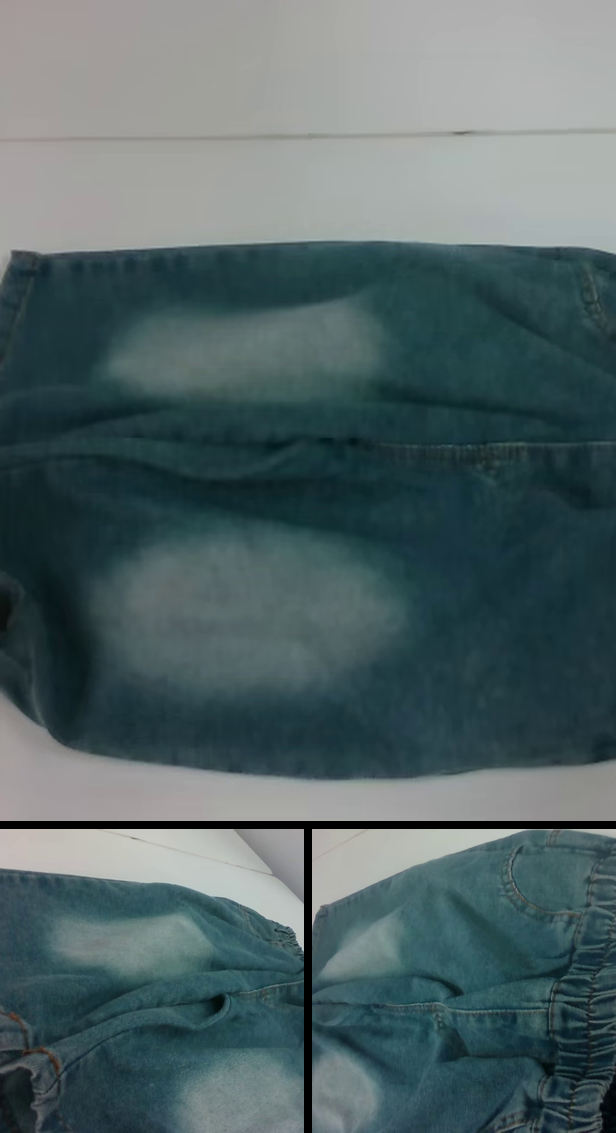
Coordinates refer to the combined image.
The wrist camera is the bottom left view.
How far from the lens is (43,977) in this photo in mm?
256

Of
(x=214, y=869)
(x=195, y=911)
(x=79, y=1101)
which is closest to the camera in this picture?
(x=79, y=1101)

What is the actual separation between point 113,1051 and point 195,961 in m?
0.172

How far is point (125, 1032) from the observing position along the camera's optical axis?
0.249 m

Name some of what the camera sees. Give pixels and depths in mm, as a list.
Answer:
- shorts (156, 988): 300 mm
- hems (11, 1037): 197 mm

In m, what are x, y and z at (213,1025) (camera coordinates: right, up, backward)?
(0.053, -0.038, -0.328)

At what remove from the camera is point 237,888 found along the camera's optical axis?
672 millimetres

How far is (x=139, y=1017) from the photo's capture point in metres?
0.257

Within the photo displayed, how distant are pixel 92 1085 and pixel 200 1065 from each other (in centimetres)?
10.0

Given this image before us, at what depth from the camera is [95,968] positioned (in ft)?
0.949

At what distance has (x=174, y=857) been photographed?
23.54 inches

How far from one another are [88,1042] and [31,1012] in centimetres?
3.6

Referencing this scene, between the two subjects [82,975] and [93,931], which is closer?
[82,975]

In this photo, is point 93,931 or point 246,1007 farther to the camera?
point 246,1007

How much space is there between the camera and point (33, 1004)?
22.6 cm

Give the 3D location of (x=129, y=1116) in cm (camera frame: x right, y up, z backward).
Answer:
(-1.3, -8.0, -23.0)

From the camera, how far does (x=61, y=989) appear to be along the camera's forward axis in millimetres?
252

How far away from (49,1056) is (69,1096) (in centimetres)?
2.8
